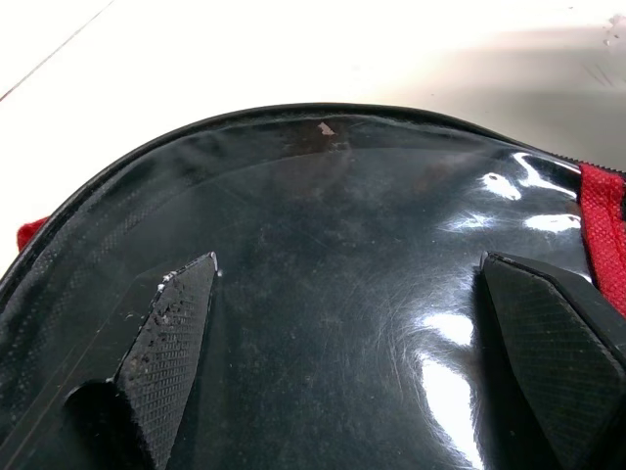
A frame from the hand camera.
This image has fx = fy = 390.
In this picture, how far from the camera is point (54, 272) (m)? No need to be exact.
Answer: Approximately 0.10 m
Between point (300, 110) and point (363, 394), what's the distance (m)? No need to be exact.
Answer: Approximately 0.10 m
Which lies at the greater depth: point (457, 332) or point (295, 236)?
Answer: Point (295, 236)
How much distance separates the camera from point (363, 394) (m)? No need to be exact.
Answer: Approximately 0.09 m
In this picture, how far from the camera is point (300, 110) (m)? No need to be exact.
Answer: Approximately 0.14 m
